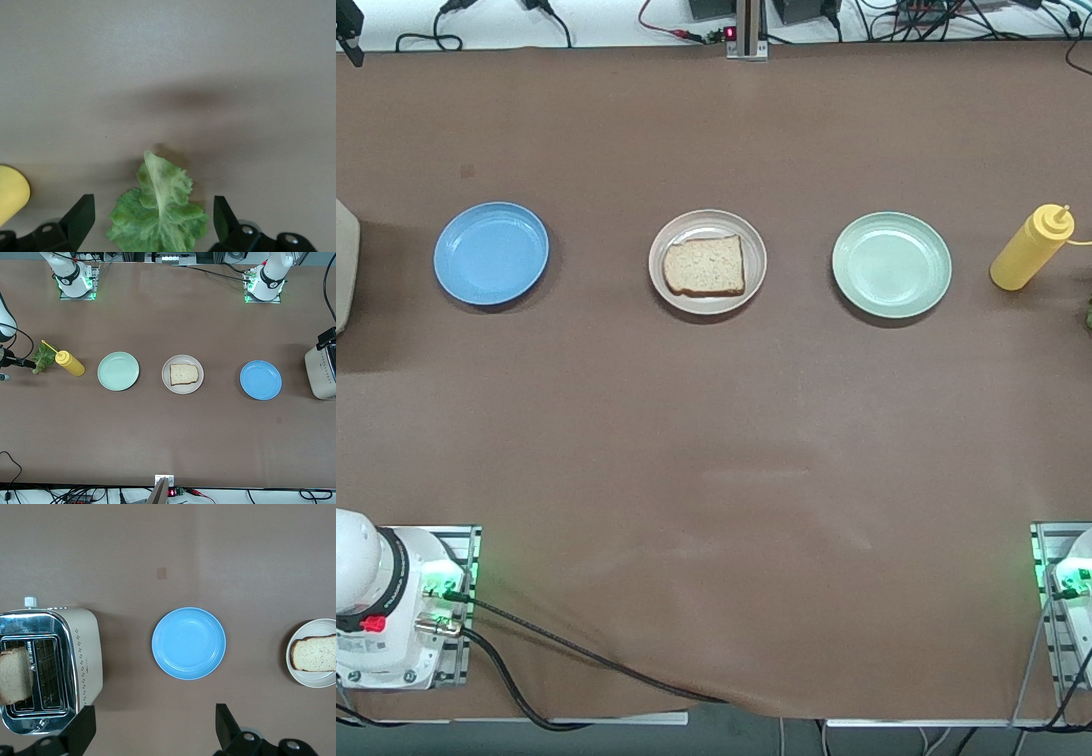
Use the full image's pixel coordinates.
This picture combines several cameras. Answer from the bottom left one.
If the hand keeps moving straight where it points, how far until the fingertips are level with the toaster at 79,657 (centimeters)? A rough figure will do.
approx. 24 cm
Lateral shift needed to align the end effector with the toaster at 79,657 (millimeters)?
170 mm left
